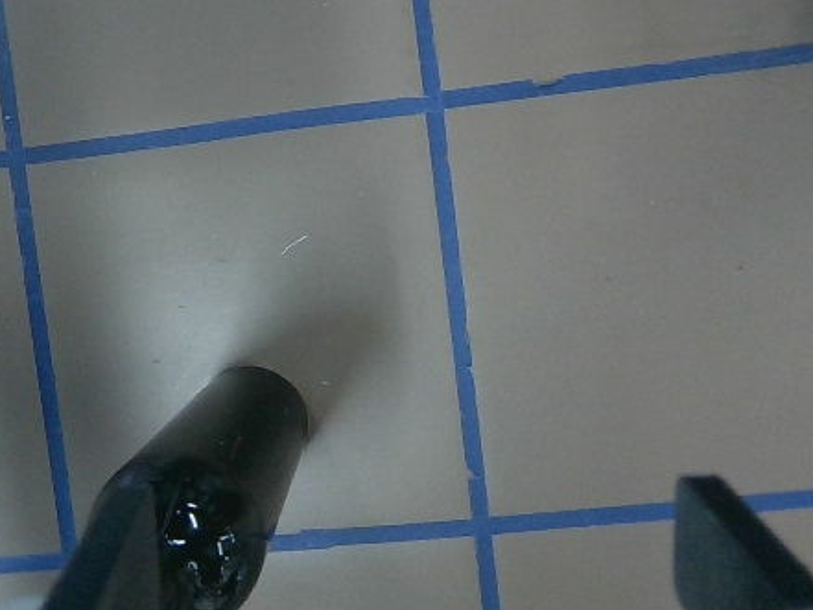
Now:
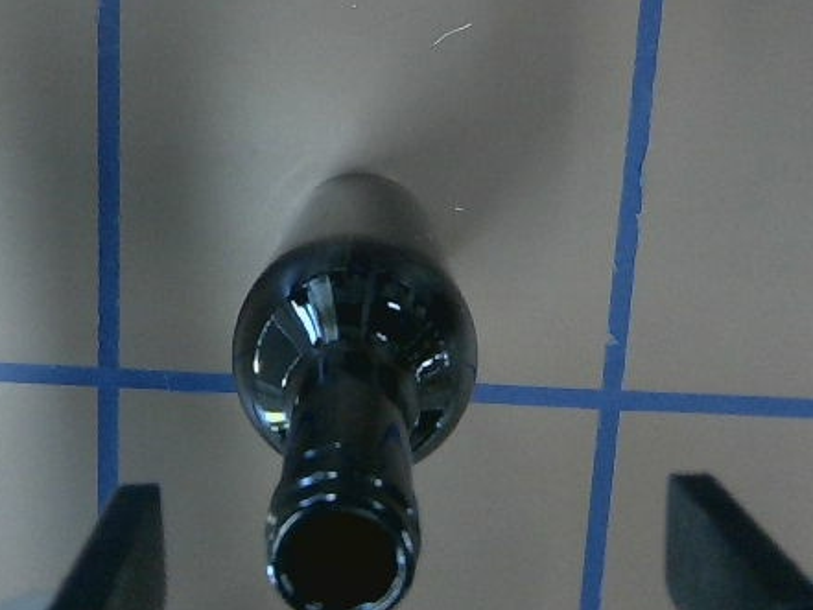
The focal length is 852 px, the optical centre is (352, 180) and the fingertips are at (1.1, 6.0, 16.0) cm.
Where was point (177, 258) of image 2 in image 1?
[110, 454]
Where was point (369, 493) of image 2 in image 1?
out of view
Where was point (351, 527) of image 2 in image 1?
out of view
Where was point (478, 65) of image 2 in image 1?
[318, 267]
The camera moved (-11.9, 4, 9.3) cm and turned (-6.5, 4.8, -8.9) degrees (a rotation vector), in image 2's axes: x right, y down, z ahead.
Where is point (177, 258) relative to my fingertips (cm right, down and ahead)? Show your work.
In image 1: (110, 454)
Lens distortion: small
Without the rotation = (110, 454) rotated by (6.5, -4.8, 8.9) degrees = (6, 312)
Parallax in x = 6 - 177 = -171 px
Pixels from centre = 6 - 352 = -346 px
Depth = (focal length * move right - pixels from centre * move ahead) / parallax = (852 * (-11.9) - (-346) * 9.3) / (-171) = (-10138.8 - (-3217.8)) / (-171) = -6921 / (-171) = 40.5 cm
Right of the camera = (x - centre x) * depth / focal length = (177 - 352) * 40.5 / 852 = -8.3 cm
Down from the camera = (y - centre y) * depth / focal length = (258 - 180) * 40.5 / 852 = 3.7 cm
From the fingertips = (right, down, depth) - fingertips = (-8.3, 3.7, 40.5) - (1.1, 6.0, 16.0) = (-9.4, -2.3, 24.5) cm
Is that point where the fingertips would close? no
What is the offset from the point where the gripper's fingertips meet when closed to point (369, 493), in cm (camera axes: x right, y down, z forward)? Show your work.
In image 1: out of view, so can't triangulate
Depth by eye ~ 15.8 cm
Right of the camera = (x - centre x) * depth / focal length = (369 - 352) * 15.8 / 852 = 0.3 cm
Down from the camera = (y - centre y) * depth / focal length = (493 - 180) * 15.8 / 852 = 5.8 cm
From the fingertips = (right, down, depth) - fingertips = (0.3, 5.8, 15.8) - (1.1, 6.0, 16.0) = (-0.8, -0.2, -0.2) cm
Is that point where the fingertips would close? yes
